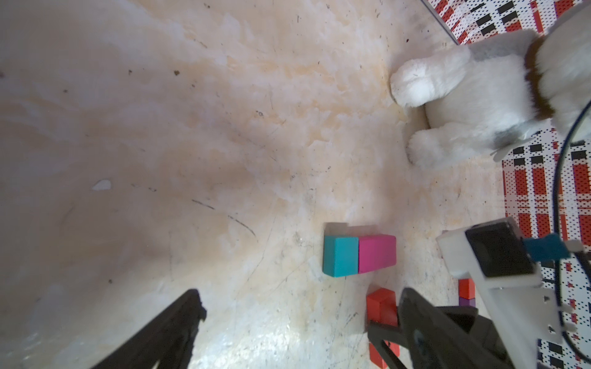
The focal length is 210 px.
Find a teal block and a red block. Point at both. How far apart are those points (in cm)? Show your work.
Teal block: pixel (341, 247), depth ~ 17.3 cm
Red block: pixel (382, 313), depth ~ 20.1 cm
Offset across the image ~ 8.2 cm
Depth offset = 20.1 - 17.3 = 2.8 cm
Distance = sqrt(offset across the image**2 + depth offset**2) = sqrt(8.2**2 + 2.8**2) = 8.7 cm
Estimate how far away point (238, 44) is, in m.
0.148
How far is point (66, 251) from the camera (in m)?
0.094
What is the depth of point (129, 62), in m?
0.111
